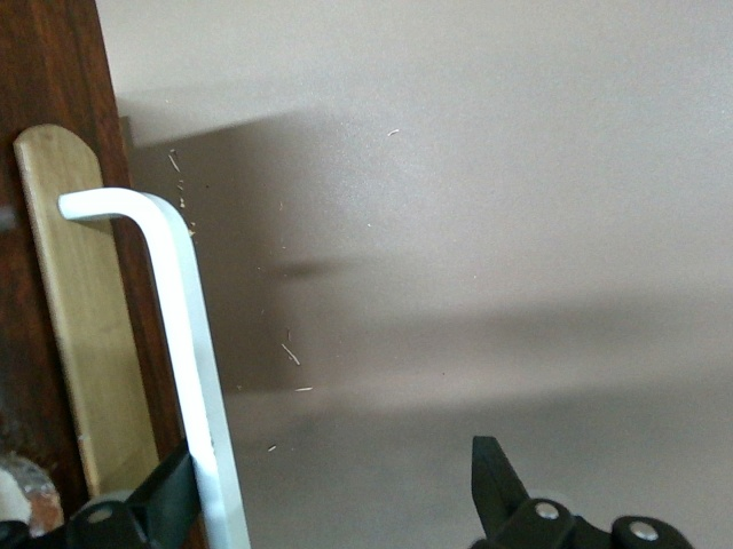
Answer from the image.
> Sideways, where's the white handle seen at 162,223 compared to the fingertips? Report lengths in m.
Left 0.05 meters
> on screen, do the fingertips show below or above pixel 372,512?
Above
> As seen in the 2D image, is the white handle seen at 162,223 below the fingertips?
No
